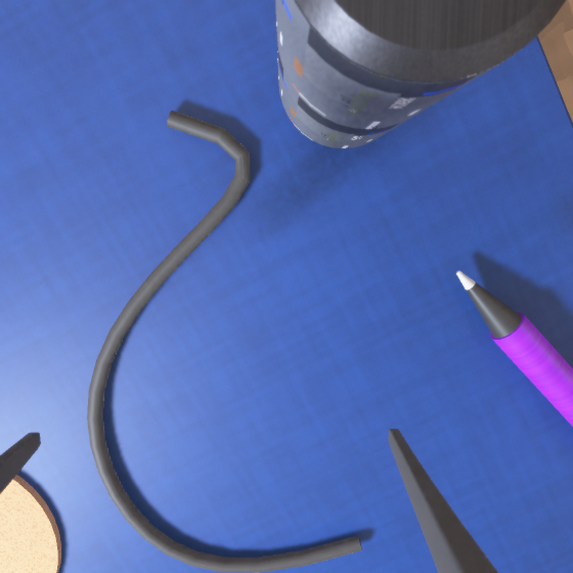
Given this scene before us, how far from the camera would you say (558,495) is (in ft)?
0.802

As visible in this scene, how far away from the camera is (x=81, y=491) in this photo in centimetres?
24.3

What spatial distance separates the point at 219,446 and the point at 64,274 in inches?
4.16

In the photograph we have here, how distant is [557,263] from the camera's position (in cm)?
22.4

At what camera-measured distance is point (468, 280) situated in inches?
8.47

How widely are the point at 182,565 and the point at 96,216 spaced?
17.4cm

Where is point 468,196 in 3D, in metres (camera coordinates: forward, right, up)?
(0.219, 0.079, 0.039)

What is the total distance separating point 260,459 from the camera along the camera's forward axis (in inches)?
9.46

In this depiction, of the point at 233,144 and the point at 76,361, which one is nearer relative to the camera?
the point at 233,144

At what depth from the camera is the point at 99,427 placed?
23.1 cm

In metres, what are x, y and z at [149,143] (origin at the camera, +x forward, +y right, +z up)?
(0.214, -0.058, 0.060)

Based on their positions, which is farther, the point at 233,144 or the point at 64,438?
the point at 64,438

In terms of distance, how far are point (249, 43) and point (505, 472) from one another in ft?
0.742

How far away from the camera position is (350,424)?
23.7cm

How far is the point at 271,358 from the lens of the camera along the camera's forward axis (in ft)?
0.759

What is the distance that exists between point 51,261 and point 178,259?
0.058 meters

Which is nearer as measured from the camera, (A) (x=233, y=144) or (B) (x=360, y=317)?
(A) (x=233, y=144)
